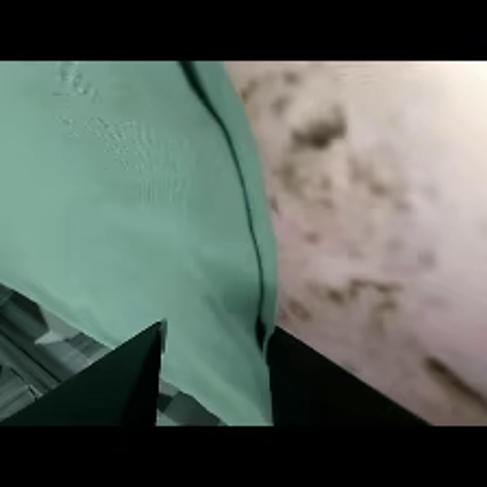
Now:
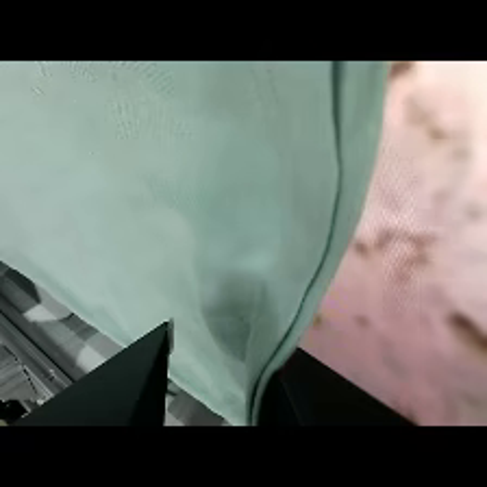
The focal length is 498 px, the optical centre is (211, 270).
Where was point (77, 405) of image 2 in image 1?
on the gripper
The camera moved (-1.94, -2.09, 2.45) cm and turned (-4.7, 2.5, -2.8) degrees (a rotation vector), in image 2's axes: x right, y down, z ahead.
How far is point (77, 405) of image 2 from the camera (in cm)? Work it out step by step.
Match in image 1: it moves with the camera, so can't triangulate
Depth ≈ 14.4 cm
